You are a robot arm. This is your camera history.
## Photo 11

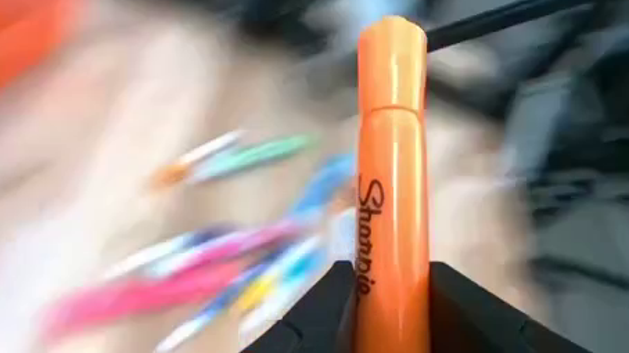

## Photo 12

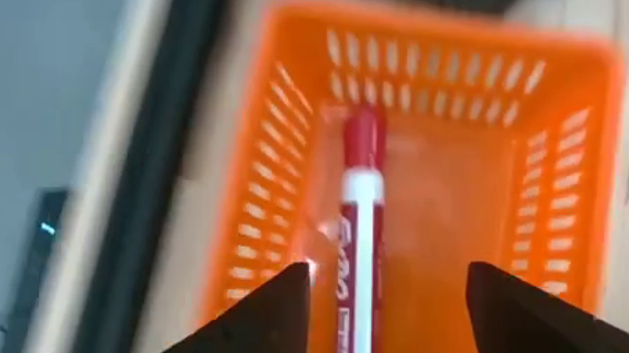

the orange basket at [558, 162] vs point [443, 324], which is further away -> point [443, 324]
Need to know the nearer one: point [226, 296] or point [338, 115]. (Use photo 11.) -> point [226, 296]
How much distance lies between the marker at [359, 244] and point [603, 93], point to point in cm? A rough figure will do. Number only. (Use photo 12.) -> 9
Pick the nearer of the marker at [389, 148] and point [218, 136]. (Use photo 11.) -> marker at [389, 148]
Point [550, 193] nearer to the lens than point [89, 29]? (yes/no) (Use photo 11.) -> no
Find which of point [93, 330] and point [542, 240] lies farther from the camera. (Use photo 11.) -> point [542, 240]
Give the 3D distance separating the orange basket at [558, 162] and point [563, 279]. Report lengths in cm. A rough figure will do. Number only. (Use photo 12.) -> 4
